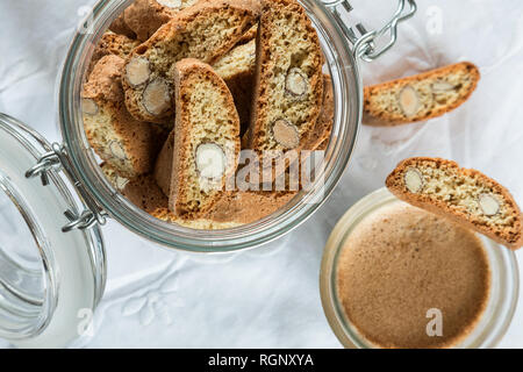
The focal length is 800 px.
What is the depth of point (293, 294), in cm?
32.0
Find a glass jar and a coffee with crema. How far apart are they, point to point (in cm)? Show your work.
Glass jar: pixel (485, 323), depth ≈ 31.4 cm
Coffee with crema: pixel (412, 279), depth ≈ 31.4 cm
Gap in the image plane ≈ 3.3 cm
Depth gap = 31.4 - 31.4 = 0.0 cm
Distance = √(gap in the image plane² + depth gap²) = √(3.3² + 0.0²) = 3.3 cm
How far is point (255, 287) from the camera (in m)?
0.32
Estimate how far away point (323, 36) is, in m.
0.26
